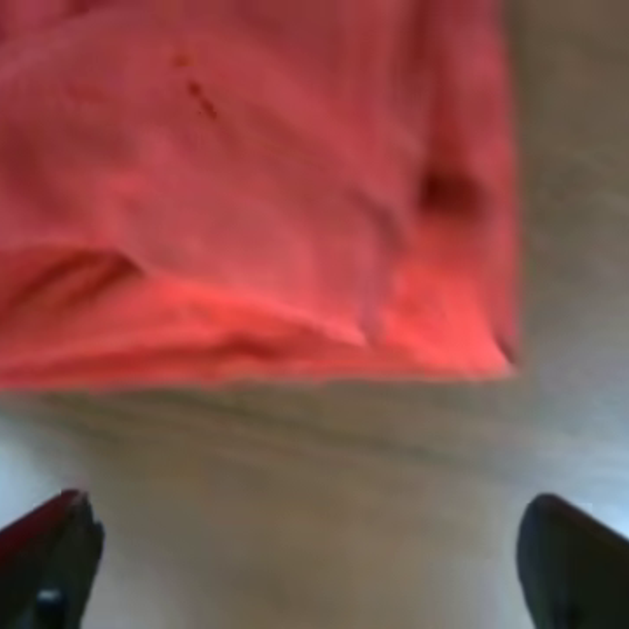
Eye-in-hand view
(1) How far forward is the orange-red fabric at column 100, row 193, measured from the fingertips along where the gripper points? I need it in millimetres. No need to be exact.
Solution: Roughly 107mm.
(2) What's the planar correction from the current tool axis to the orange-red fabric? I need it in millimetres. No need to be exact.
Solution: Approximately 66mm left and 31mm up.
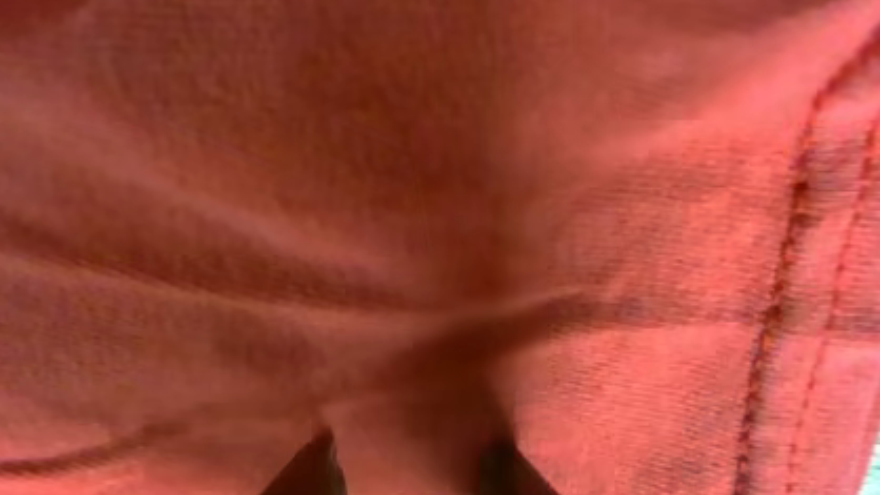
(3) How far forward is the orange-red fabric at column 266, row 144, measured from the fingertips along where the gripper points? I need it in millimetres. No need to be exact.
Solution: Roughly 11mm.
(4) What's the planar correction from the current tool axis to the orange-red fabric? I need it in millimetres. No need to be exact.
Solution: Approximately 18mm left and 45mm up.
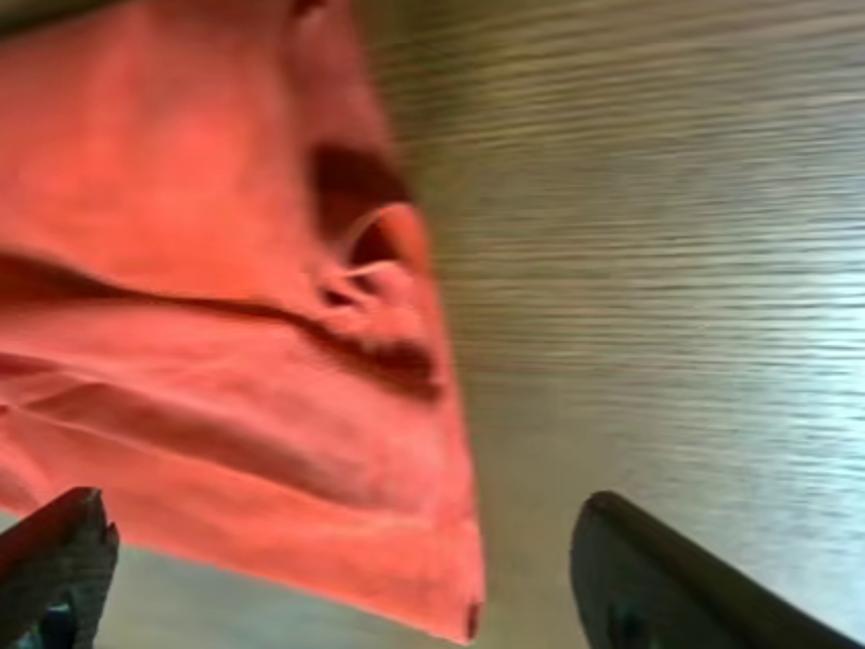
(5) How far forward is the orange-red fabric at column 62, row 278, measured from the fingertips along where the gripper points? I need it in millimetres. No need to be exact.
Solution: Roughly 105mm.
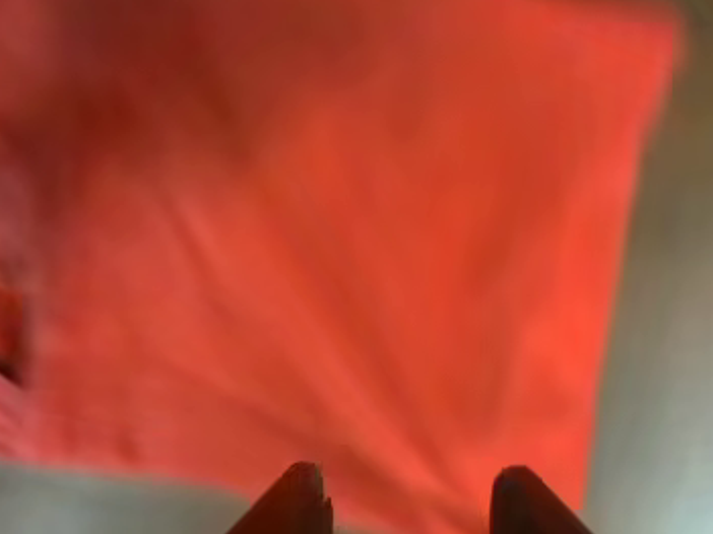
(6) How far forward is the orange-red fabric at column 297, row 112, measured from the fingertips along where the gripper points? I need it in millimetres. No need to be exact.
Solution: Roughly 128mm.
